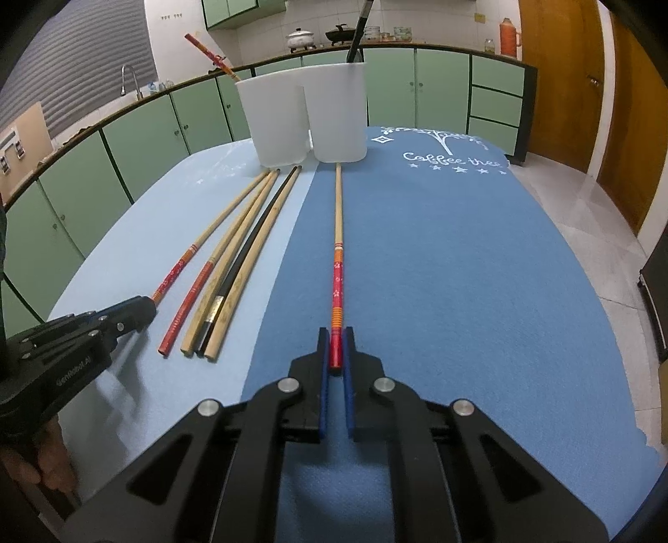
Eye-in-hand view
Input: For this image, determine the depth of the white holder at pixel (309, 116). (in inches) Roughly is fine.
Output: 10
Input: Is the gap between the camera and the matching chopstick at pixel (337, 275) smaller than 8 in? Write 1 for yes and 0 for no.
Output: 1
Input: What depth does the camera see pixel (176, 201) at, in inches? Roughly is fine.
Output: 11
Input: hey which is further back, pixel (183, 239) or pixel (256, 368)
Output: pixel (183, 239)
Input: Can you tell me which is farther away, pixel (440, 350) or pixel (158, 293)?
Output: pixel (158, 293)
Input: Camera-to-pixel (294, 472) range, in inches? Roughly is fine.
Output: 3
Input: Give me the depth of pixel (320, 204). (in inches) Roughly is fine.
Output: 9
Input: How far is the white holder at pixel (309, 116) from the matching chopstick at pixel (337, 275), in inches? Roughly is fine.
Output: 8
